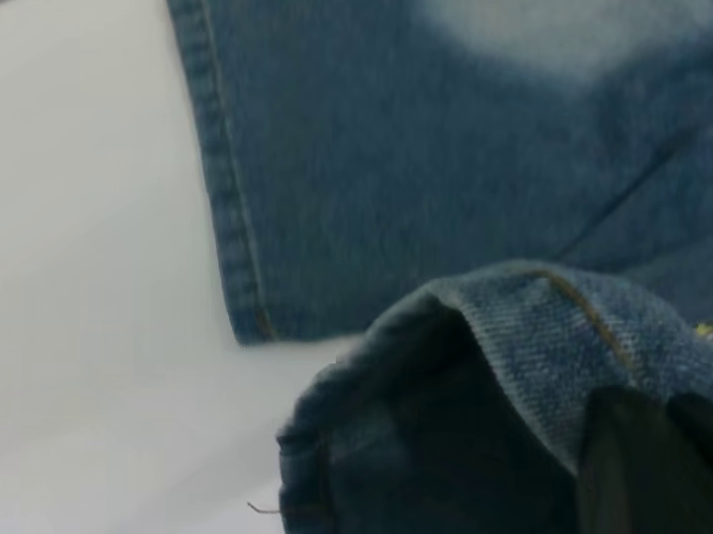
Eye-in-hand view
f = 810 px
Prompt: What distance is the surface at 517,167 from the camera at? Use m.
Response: 0.357 m.

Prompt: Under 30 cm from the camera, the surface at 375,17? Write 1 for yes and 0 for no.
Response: 0

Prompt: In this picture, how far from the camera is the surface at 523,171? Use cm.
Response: 35.7 cm.

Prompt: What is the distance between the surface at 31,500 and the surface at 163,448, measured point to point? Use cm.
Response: 5.7 cm.

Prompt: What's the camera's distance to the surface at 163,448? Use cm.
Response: 34.0 cm.

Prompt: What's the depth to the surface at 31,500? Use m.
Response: 0.337 m.

